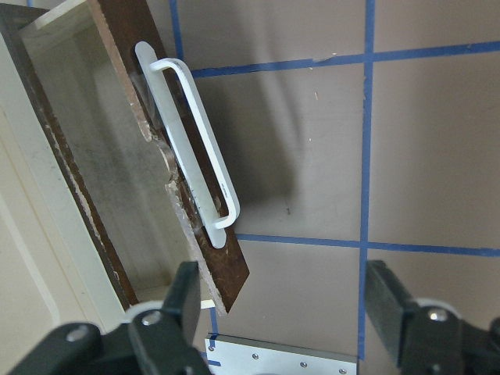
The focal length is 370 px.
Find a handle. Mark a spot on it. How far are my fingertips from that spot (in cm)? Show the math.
Where the fingertips would meet: pixel (282, 275), depth ≈ 15.9 cm
Handle: pixel (151, 66), depth ≈ 31.9 cm
Ahead = object depth - fingertip depth = 31.9 - 15.9 = 16.0 cm
Right of the fingertips ≈ -10.3 cm
Down from the fingertips ≈ -14.3 cm
Total distance = sqrt(ahead^2 + right^2 + down^2) = sqrt(16.0^2 + (-10.3)^2 + (-14.3)^2) = 23.8 cm
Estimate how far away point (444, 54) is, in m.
0.386
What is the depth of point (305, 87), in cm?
44.2
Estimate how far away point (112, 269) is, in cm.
35.0
